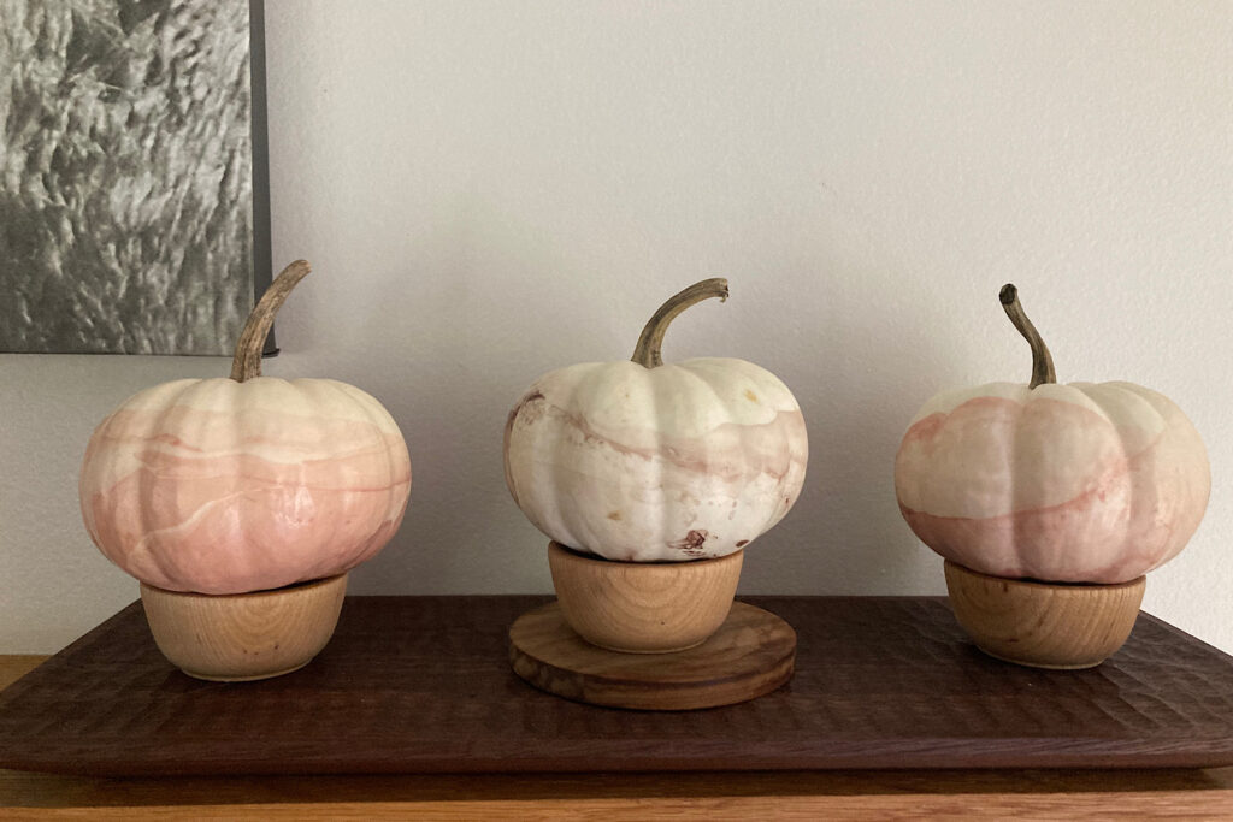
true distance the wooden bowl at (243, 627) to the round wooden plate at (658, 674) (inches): 5.0
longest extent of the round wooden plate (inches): 3.4
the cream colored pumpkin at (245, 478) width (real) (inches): 3.9
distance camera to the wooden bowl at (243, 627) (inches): 16.6
